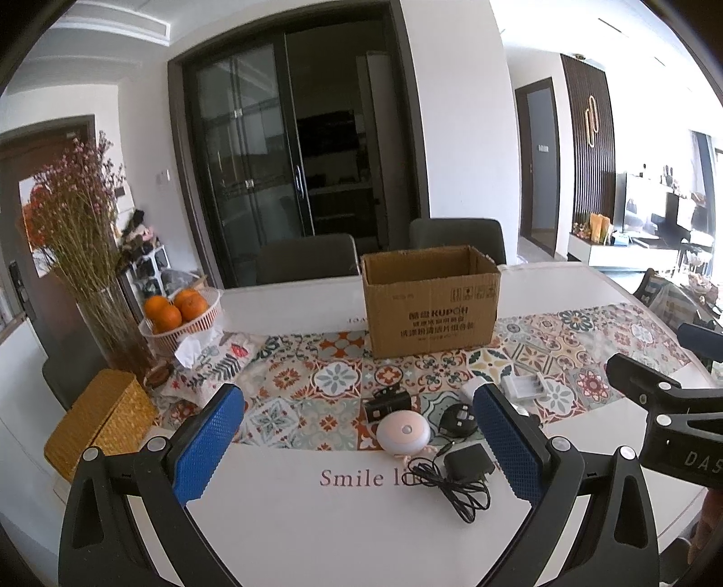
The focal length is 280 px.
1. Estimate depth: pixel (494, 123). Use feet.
4.0 ft.
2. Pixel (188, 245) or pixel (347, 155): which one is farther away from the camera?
Pixel (347, 155).
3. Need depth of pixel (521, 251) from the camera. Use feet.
9.4 ft.
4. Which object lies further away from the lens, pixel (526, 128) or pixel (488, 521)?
Pixel (526, 128).
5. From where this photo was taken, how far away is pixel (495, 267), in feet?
1.4 ft.
